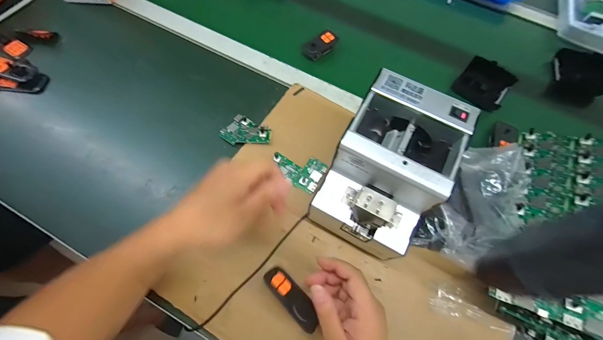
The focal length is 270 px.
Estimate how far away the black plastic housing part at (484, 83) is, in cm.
51.5
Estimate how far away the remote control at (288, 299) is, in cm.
30.2
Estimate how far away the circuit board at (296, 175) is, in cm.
42.0
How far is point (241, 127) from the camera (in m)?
0.434
